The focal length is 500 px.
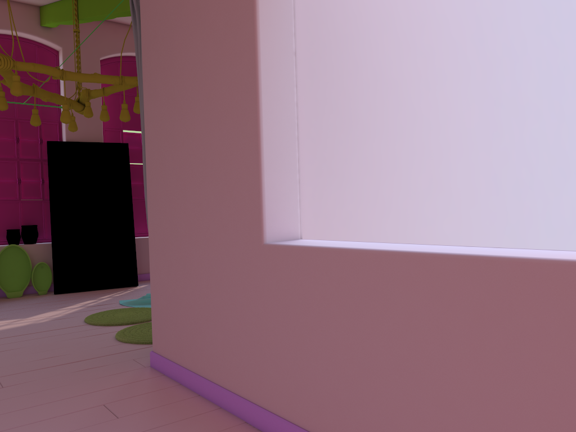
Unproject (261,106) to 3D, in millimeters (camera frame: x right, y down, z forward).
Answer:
(-126, -556, 2406)

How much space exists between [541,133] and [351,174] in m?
2.35

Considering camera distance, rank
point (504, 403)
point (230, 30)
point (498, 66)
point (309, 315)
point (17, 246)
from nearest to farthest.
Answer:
point (504, 403)
point (309, 315)
point (230, 30)
point (498, 66)
point (17, 246)

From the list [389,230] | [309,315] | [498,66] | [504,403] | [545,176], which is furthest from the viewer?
[545,176]

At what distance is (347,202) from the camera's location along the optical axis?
9.40ft

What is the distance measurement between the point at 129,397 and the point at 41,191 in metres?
5.42

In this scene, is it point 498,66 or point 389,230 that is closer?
point 389,230

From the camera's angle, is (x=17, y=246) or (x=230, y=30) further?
(x=17, y=246)

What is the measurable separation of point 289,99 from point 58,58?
6395mm

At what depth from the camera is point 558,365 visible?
1.34m

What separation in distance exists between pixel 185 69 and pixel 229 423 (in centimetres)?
201

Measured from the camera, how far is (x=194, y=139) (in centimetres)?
293

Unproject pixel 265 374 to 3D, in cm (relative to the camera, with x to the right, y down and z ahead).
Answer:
(-11, 75, 244)

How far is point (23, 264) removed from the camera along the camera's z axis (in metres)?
6.99

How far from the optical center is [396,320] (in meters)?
1.77

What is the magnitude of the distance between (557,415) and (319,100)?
75.1 inches

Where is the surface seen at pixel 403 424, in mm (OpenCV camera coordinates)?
(408, 719, 1769)

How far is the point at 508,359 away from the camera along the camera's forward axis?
1.45 m

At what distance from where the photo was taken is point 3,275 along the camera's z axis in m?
6.86

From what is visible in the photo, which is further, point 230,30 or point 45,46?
point 45,46

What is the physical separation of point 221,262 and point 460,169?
1.89 metres

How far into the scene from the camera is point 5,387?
321 centimetres

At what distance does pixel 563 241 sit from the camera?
456 cm
